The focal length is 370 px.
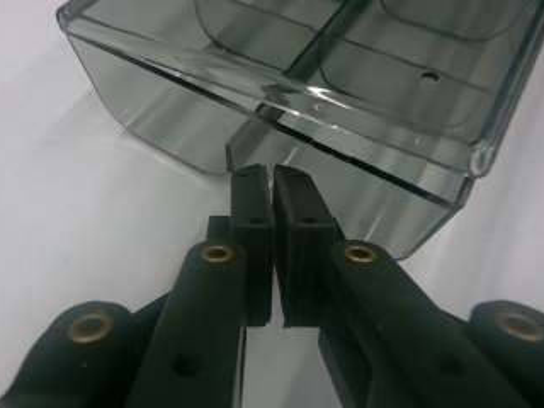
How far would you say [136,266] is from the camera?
4.69 inches

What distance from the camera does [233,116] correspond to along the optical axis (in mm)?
96

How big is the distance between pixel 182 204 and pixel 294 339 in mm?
59

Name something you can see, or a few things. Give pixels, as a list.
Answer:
- clear compartment box (325, 94)

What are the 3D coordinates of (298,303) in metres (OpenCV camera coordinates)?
(0.006, 0.022, 0.082)

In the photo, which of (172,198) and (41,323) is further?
(172,198)

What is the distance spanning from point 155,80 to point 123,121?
0.145 ft

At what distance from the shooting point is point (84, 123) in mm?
149

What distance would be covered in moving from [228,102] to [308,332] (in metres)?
0.070

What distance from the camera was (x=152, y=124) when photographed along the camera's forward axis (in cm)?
12.6

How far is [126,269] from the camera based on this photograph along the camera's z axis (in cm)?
11.8

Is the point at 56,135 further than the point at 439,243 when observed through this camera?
Yes

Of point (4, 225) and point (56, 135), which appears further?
point (56, 135)

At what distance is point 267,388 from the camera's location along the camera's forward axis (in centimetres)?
10.2

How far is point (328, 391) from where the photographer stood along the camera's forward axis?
0.103 meters

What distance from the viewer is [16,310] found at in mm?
111

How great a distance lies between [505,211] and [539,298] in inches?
1.17

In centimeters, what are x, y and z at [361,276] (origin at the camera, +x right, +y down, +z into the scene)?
(1.6, 1.3, 6.9)
